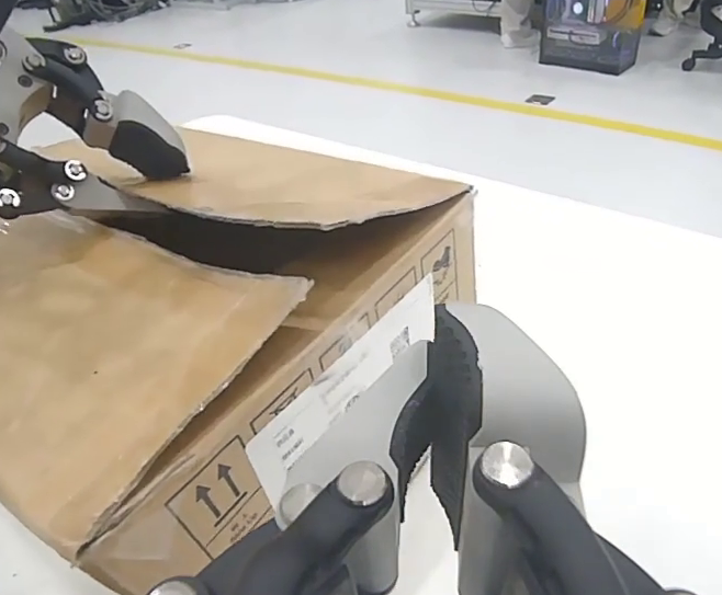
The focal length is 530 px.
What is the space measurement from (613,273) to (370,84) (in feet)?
8.636

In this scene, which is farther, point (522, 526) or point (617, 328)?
point (617, 328)

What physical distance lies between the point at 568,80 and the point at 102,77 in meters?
2.738

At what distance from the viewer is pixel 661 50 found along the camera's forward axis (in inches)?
112.18

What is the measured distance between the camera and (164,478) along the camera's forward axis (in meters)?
0.180

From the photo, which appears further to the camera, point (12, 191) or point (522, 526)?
point (12, 191)

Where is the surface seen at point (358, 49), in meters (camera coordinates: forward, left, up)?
(3.382, 0.031, 1.504)

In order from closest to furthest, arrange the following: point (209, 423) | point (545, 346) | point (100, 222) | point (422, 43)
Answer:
point (209, 423) < point (100, 222) < point (545, 346) < point (422, 43)

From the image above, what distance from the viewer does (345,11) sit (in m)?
4.194

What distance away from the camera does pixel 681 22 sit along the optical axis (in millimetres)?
3097

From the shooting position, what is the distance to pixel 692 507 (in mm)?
281

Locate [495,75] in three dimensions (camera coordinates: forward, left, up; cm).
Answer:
(278.2, -68.3, 116.2)

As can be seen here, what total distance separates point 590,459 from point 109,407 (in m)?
0.276

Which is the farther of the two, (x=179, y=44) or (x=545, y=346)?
(x=179, y=44)

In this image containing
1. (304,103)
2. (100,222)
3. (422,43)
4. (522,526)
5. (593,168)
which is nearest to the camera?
(522,526)

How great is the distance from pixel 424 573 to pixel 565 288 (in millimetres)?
283

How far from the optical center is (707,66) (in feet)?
8.517

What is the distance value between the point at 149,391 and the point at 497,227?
1.415ft

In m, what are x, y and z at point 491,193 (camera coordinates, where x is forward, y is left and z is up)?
(0.613, -0.146, 0.120)

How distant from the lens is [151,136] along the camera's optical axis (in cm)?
30.2

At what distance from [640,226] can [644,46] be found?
3.065 m

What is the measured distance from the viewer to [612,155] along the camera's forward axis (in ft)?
6.485

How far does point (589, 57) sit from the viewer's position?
2702 mm
